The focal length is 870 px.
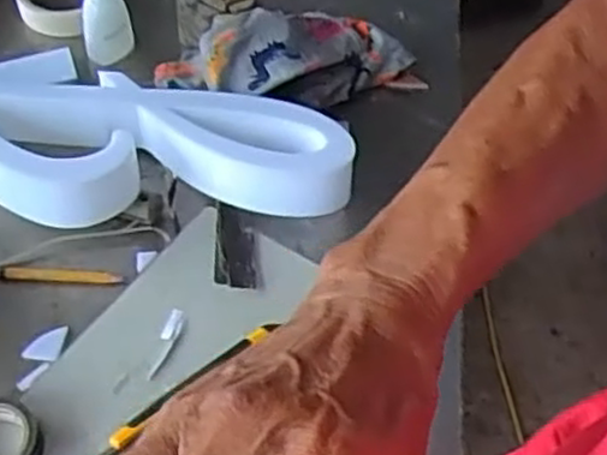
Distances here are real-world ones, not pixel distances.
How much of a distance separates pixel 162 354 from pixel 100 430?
0.214ft

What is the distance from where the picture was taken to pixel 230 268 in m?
0.61

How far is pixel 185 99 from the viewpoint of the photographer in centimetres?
66.8

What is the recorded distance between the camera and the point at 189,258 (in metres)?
0.62

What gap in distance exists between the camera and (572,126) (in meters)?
0.35

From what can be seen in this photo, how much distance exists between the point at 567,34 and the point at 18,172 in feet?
1.24

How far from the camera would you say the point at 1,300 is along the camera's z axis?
609mm

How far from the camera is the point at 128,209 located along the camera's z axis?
638 millimetres

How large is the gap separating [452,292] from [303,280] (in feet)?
1.04

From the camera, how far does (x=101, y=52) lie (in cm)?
75.1

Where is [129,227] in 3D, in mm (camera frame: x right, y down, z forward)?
(-129, 0, 641)

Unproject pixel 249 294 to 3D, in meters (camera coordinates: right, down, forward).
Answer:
(-0.038, 0.047, 0.605)

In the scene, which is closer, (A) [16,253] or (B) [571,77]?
(B) [571,77]

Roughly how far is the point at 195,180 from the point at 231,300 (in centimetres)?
10.2

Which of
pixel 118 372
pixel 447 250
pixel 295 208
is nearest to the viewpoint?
pixel 447 250

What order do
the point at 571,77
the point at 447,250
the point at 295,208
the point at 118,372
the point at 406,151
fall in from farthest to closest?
the point at 406,151, the point at 295,208, the point at 118,372, the point at 571,77, the point at 447,250

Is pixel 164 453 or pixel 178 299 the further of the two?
pixel 178 299

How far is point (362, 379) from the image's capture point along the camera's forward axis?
265 millimetres

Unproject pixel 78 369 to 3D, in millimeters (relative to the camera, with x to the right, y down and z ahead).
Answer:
(-148, 94, 573)

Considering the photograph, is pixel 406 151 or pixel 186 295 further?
pixel 406 151

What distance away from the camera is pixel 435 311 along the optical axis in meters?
0.30

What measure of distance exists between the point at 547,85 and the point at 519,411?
1.12 metres

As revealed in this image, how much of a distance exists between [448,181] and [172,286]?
0.32 metres
